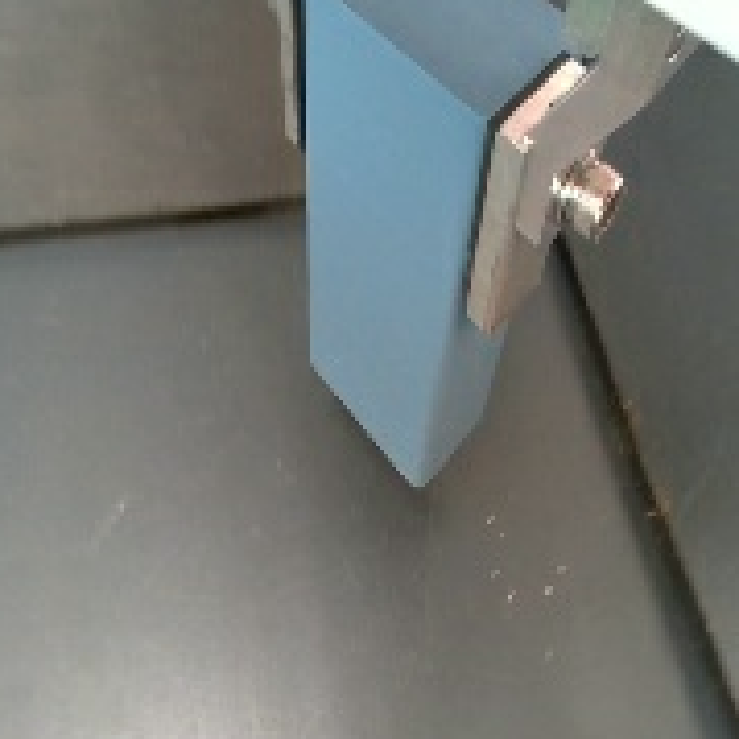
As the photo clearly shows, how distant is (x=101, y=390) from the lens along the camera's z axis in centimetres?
22.7

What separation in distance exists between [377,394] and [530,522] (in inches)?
2.80

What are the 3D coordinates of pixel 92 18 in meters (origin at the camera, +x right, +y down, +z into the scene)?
(-0.102, -0.097, 0.232)

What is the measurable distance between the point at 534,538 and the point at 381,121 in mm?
128

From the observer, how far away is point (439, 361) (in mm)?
153

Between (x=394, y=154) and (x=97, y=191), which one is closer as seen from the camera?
(x=394, y=154)

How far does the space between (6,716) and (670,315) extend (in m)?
0.227

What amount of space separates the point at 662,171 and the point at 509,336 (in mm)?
72

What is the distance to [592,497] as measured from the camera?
8.81 inches

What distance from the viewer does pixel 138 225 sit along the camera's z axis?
0.847ft

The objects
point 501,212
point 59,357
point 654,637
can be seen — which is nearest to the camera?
point 501,212

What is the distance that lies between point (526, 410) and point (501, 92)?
0.448 ft

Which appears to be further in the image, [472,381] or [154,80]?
[154,80]

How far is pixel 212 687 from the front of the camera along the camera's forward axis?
19.0 centimetres

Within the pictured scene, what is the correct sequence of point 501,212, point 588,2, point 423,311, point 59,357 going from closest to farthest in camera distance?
point 588,2 < point 501,212 < point 423,311 < point 59,357

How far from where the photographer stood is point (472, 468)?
0.225 m

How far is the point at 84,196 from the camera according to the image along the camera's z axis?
0.803 ft

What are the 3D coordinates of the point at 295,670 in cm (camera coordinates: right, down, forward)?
(-2.2, 6.7, 19.4)

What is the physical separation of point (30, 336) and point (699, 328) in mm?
235

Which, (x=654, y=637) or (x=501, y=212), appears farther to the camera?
(x=654, y=637)

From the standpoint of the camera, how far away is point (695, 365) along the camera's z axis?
0.703 feet

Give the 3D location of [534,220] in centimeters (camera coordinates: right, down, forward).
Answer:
(2.9, -2.0, 11.3)

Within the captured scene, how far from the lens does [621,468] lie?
22.9 cm
